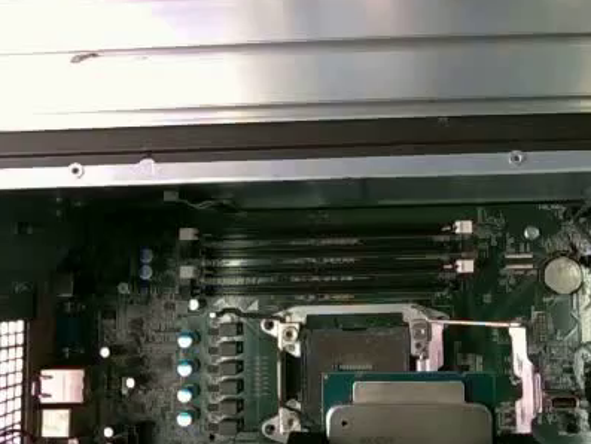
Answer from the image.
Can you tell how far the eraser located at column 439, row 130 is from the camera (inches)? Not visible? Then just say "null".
null
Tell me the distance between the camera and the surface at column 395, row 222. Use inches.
around 12.7 inches
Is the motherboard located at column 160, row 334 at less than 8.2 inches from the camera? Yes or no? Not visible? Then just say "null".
no
